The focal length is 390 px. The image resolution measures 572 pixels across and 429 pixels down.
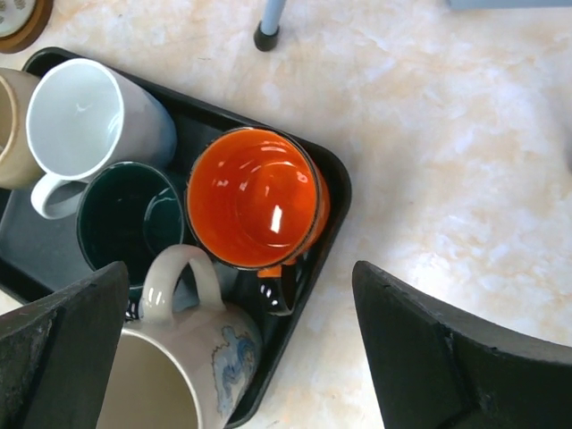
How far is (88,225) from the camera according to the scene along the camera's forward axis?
27.3 cm

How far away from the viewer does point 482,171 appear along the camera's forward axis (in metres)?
0.292

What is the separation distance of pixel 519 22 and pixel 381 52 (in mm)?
95

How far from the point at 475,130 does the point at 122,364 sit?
0.289 meters

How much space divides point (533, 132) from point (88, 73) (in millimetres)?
319

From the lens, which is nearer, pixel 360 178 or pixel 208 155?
pixel 208 155

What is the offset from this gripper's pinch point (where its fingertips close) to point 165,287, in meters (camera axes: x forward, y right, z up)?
(0.059, -0.048, -0.019)

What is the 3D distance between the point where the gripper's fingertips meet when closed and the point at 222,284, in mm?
189

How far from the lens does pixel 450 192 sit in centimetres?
29.6

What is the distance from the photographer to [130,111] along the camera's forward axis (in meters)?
0.259

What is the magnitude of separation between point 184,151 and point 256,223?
3.75 inches

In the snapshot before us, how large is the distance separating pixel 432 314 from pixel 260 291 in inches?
6.43

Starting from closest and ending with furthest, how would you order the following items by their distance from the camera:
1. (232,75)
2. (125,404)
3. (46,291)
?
(125,404) < (232,75) < (46,291)

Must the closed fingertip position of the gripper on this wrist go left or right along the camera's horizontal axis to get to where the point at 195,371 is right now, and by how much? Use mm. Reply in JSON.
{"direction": "left", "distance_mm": 29}

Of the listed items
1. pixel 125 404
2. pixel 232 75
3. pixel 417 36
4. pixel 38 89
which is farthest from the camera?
pixel 232 75

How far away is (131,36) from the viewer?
35.8 centimetres

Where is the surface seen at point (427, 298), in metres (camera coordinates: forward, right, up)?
(0.108, 0.038, -0.023)

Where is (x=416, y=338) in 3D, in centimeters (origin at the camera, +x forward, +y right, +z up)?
(9.7, 3.1, -3.0)

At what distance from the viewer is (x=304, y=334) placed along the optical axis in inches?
12.40

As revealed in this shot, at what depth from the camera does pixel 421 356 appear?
3.70 inches

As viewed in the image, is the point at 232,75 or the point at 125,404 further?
the point at 232,75

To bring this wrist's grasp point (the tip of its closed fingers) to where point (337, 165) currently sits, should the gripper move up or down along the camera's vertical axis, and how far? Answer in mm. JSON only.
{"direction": "up", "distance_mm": 57}

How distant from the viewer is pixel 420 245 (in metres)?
0.299

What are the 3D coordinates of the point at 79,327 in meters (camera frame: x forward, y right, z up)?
(0.098, -0.055, -0.030)

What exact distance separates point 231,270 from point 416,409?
0.803ft

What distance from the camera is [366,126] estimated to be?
310 millimetres

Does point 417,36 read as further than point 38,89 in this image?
Yes
